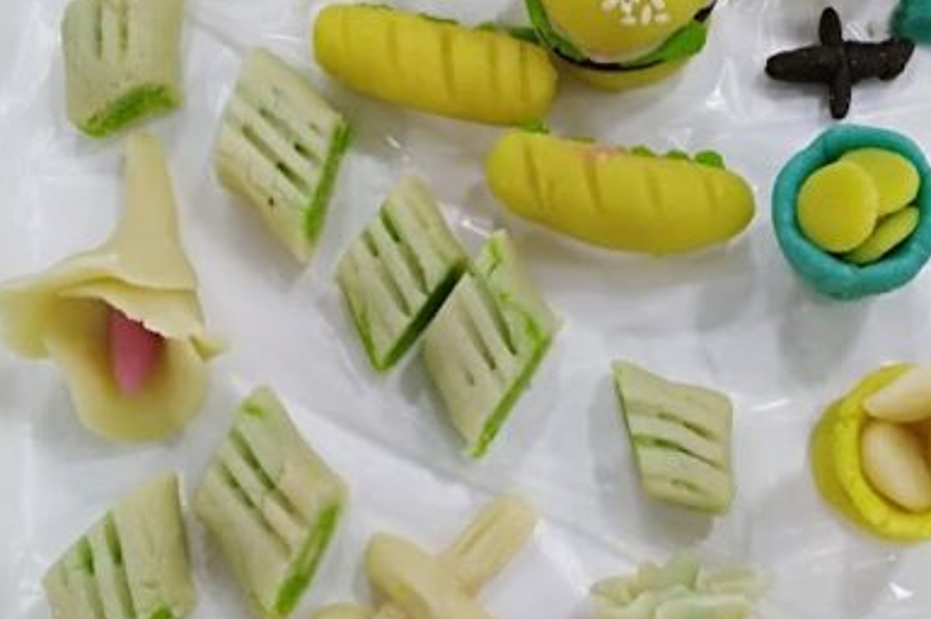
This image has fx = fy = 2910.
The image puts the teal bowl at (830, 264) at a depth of 438 millimeters.
